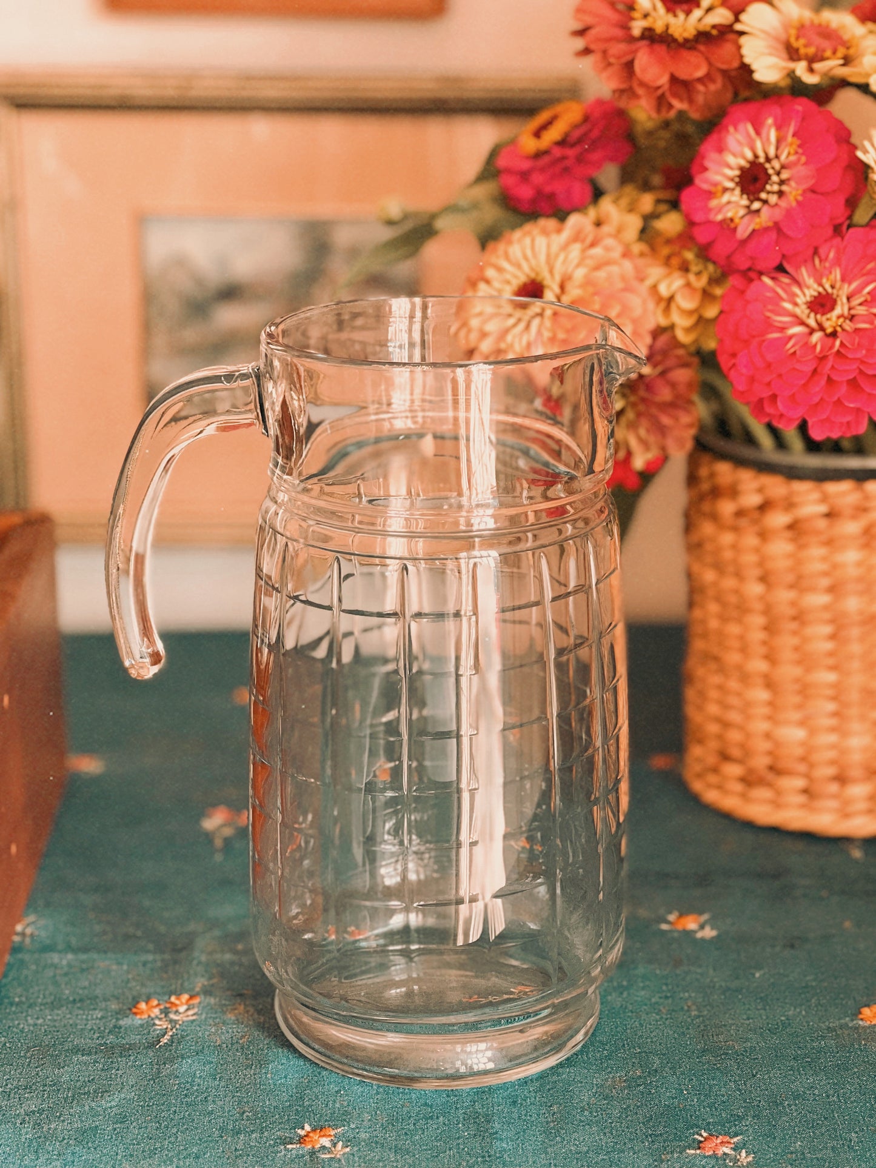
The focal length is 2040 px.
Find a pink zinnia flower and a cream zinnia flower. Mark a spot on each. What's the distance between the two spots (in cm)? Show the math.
Pink zinnia flower: pixel (772, 183), depth ~ 70.0 cm
Cream zinnia flower: pixel (554, 278), depth ~ 72.7 cm
Difference in the image plane ~ 7.9 cm
Depth difference = 72.7 - 70.0 = 2.7 cm
Straight-line distance = sqrt(difference in the image plane**2 + depth difference**2) = sqrt(7.9**2 + 2.7**2) = 8.3 cm
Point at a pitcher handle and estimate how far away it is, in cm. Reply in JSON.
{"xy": [148, 483], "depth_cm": 64.4}
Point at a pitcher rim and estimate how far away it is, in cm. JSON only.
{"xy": [444, 365], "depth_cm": 60.6}
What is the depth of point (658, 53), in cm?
71.2
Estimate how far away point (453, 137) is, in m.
0.942
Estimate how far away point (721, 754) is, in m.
0.818
